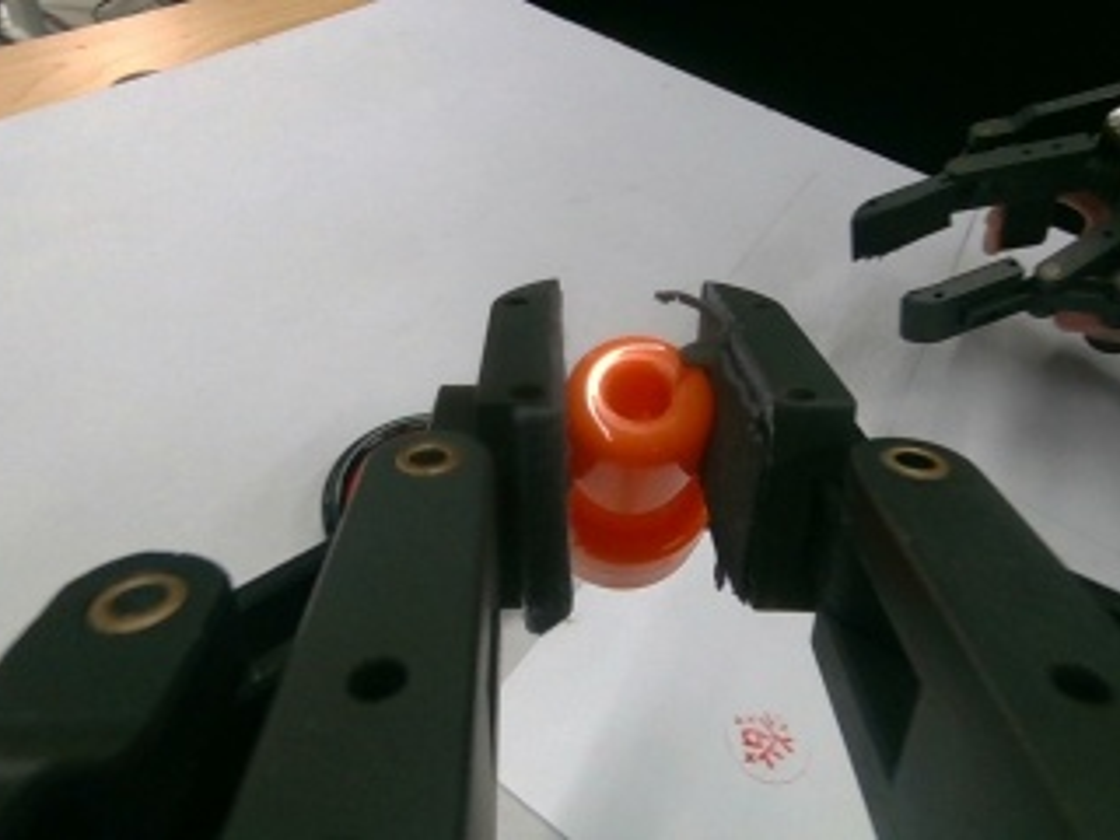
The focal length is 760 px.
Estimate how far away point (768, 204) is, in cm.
40.7
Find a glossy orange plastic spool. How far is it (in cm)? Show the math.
Position in the image: (635, 393)
Edge pixels: (640, 337), (640, 586)
Apparent size = 586 - 337 = 249 px
Actual size ≈ 3.6 cm
Depth = focal length * actual size / apparent size = 760 * 3.6 / 249 = 11.0 cm
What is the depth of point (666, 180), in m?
0.403
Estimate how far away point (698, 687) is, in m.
0.213
